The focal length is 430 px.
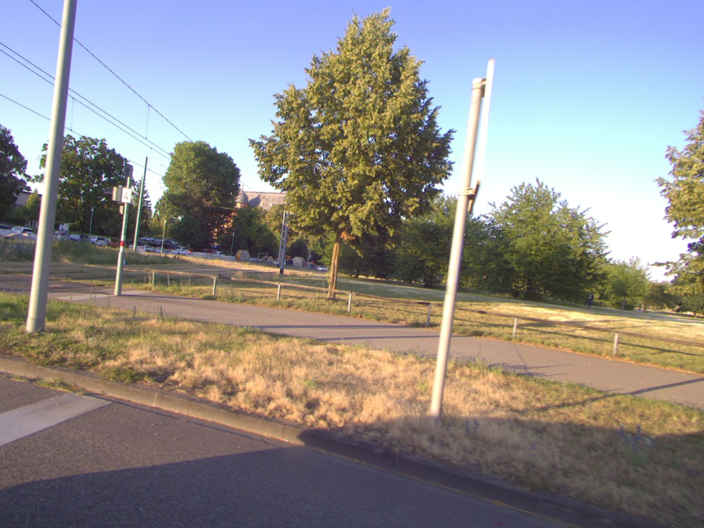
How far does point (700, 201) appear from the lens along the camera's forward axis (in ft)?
35.4

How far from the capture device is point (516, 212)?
126 ft

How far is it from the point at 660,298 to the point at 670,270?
83183 mm

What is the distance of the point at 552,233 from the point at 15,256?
34699 millimetres

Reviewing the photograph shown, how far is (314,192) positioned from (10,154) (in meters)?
83.8

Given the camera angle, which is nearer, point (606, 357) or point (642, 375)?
point (642, 375)

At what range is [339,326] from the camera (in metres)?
10.7

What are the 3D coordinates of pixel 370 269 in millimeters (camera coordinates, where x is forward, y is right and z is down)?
(54207, 2225, 677)

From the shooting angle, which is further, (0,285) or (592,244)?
(592,244)

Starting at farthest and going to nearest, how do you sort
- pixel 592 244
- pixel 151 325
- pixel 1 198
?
pixel 1 198, pixel 592 244, pixel 151 325

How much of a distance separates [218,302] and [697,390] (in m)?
11.6

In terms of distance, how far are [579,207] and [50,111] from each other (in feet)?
126

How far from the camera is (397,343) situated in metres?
9.28

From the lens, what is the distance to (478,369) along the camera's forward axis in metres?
7.46

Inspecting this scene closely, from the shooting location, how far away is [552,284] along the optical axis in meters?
34.8

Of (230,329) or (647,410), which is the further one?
(230,329)

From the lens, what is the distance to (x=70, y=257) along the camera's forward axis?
23.6m

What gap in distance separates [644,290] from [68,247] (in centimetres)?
7408

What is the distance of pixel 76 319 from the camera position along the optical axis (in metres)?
7.03

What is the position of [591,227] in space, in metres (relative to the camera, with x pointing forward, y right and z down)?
(35.12, 18.79, -2.72)

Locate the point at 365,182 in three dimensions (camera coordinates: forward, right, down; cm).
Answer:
(1377, 43, -246)

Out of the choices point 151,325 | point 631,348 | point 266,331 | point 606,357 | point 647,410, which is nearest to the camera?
point 647,410

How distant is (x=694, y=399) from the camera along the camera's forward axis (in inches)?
294
